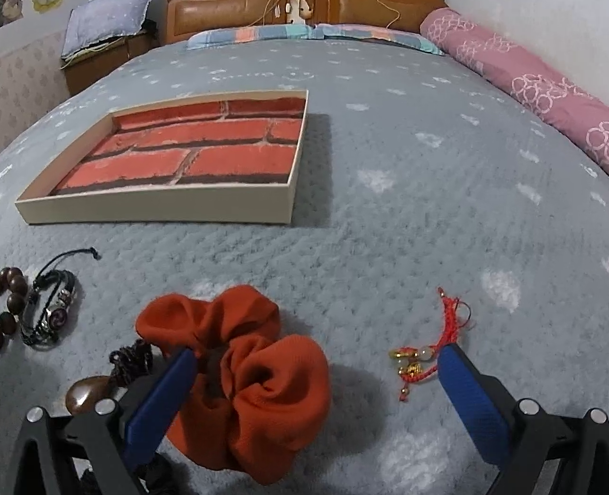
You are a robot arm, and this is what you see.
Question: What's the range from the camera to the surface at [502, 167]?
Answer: Its depth is about 29.8 cm.

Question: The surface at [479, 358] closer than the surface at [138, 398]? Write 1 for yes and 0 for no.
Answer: 0

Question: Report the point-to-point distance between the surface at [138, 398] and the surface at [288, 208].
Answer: 16.3 cm or so.

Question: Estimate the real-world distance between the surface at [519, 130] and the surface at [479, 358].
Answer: ~50.5 cm

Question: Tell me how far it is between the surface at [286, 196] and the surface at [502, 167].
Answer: It's about 28.7 cm.

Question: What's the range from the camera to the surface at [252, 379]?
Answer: Roughly 10.4 cm.

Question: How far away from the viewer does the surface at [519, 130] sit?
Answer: Somewhere near 41.4 cm.

